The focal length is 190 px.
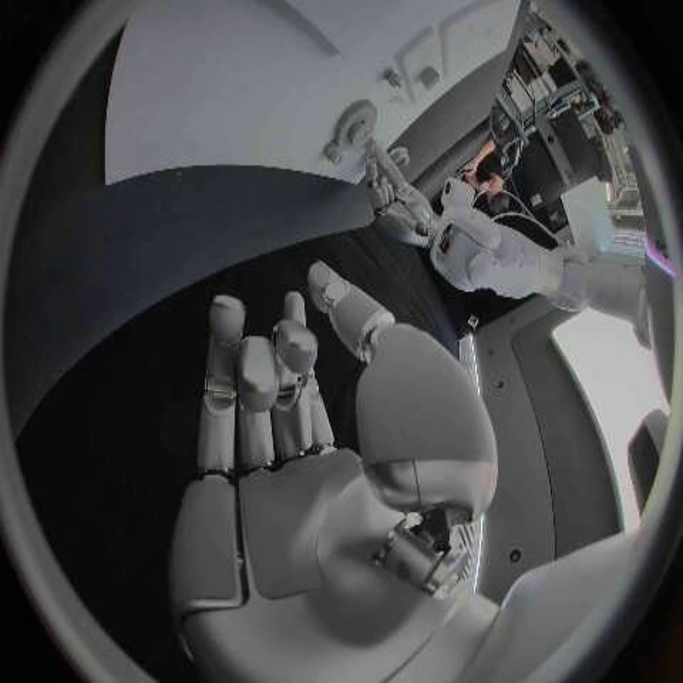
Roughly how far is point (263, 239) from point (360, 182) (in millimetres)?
237

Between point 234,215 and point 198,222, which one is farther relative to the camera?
point 234,215

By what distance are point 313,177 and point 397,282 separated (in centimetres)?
203.2

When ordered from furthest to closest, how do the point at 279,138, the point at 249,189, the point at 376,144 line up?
the point at 376,144 > the point at 249,189 > the point at 279,138

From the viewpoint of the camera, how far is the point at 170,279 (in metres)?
0.181

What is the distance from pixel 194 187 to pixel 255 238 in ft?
0.509

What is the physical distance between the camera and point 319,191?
293 millimetres

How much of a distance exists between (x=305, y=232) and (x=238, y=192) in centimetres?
25.0

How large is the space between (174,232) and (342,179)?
0.274 metres

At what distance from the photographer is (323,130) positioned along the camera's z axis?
164 millimetres

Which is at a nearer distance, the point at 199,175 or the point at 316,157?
the point at 199,175

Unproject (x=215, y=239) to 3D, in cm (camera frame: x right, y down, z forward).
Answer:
(-15.2, -10.2, 20.2)

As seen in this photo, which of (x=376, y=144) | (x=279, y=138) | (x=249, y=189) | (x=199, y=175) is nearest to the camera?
(x=199, y=175)

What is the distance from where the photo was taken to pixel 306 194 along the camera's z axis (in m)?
0.275

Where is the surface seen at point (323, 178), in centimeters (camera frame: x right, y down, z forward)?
(-2.0, -20.8, 26.7)

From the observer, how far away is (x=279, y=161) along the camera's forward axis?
0.168m

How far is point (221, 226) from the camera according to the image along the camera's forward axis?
0.193m

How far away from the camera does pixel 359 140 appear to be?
7.41 inches

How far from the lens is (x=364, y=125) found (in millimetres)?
170

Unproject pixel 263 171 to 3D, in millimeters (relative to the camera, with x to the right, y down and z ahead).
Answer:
(-79, -148, 171)

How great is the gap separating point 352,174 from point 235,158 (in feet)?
0.782

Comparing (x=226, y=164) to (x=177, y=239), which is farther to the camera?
(x=177, y=239)

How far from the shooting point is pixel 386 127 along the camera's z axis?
0.729 feet
